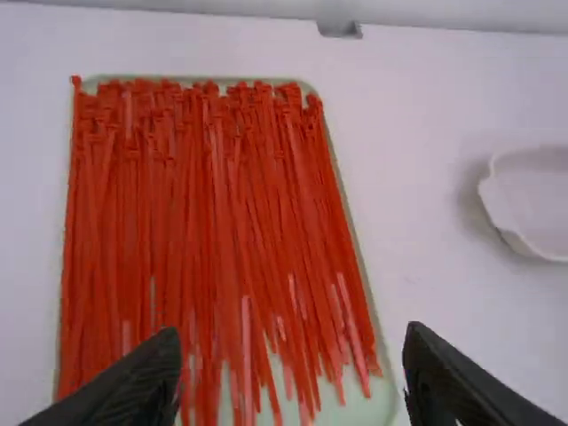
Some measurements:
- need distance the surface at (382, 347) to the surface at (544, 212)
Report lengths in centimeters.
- Around 28.7 centimeters, point to point.
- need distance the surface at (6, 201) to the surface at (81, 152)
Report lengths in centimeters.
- Around 7.3 centimeters, point to point.
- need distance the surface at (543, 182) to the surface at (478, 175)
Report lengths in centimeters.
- Around 9.5 centimeters, point to point.
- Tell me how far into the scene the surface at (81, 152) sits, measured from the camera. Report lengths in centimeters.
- The depth is 32.0 centimeters.
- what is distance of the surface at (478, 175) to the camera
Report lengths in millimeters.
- About 433 millimeters from the camera.
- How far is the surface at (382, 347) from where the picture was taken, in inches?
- The camera is 12.4 inches from the surface at (382, 347).
